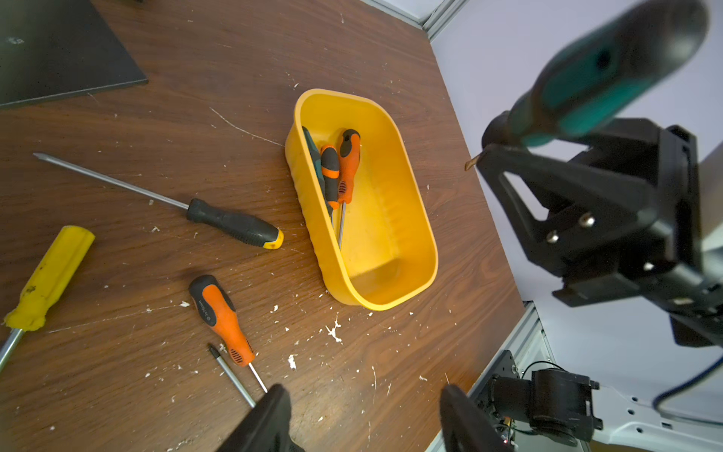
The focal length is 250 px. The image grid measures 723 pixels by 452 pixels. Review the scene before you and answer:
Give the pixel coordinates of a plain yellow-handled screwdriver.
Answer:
[46,278]

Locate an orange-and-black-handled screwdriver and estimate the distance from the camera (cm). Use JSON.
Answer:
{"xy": [219, 316], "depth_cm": 21.9}

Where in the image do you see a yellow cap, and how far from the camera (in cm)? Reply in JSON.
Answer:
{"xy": [276, 243], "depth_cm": 26.5}

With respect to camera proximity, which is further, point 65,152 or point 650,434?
point 650,434

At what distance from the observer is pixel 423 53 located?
61.5 centimetres

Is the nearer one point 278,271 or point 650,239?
point 650,239

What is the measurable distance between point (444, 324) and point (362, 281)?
184 millimetres

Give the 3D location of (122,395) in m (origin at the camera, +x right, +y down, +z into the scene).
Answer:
(-0.180, 0.106, 0.190)

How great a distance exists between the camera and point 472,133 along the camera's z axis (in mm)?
653

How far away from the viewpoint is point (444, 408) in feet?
0.288

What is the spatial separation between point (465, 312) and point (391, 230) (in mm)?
222

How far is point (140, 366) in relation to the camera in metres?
0.199

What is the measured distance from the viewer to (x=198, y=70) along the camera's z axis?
278 millimetres

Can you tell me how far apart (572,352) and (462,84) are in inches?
27.01

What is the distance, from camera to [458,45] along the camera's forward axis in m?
0.635

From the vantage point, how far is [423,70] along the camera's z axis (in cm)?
59.2

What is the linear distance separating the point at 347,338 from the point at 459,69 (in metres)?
0.674

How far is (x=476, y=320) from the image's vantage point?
49.1cm

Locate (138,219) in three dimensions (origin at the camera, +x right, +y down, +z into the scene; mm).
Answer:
(-193, -20, 218)
